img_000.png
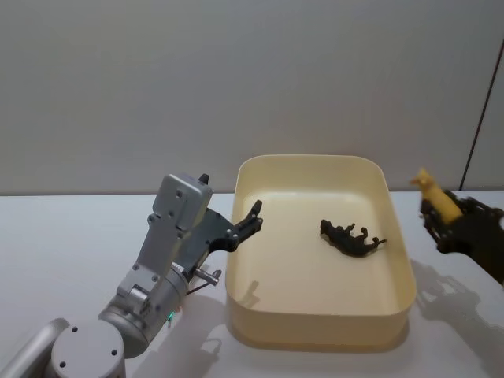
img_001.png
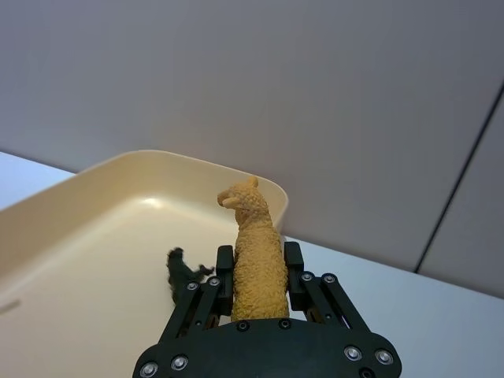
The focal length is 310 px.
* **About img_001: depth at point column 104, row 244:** 38.5 cm.
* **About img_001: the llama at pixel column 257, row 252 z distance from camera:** 16.5 cm.
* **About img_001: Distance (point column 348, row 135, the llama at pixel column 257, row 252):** 21.3 cm.
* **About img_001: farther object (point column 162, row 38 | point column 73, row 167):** Point column 73, row 167.
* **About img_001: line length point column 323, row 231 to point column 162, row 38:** 30.6 cm.
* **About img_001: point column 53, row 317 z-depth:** 30.0 cm.
